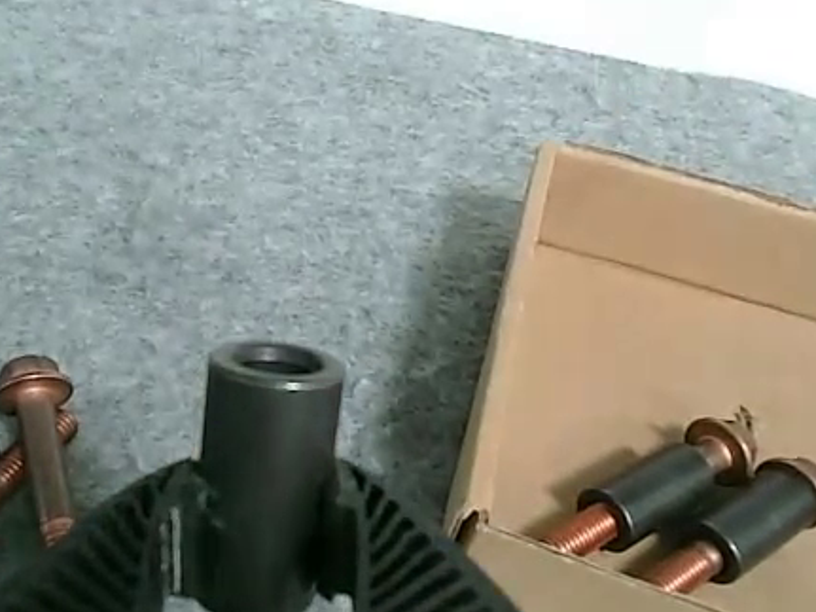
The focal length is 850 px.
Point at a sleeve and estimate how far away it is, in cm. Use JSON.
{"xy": [267, 474], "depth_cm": 12.2}
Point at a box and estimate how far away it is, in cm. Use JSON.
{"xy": [699, 230], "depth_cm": 28.7}
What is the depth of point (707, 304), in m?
0.296
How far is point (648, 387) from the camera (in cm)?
26.5
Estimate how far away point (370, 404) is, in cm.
24.9
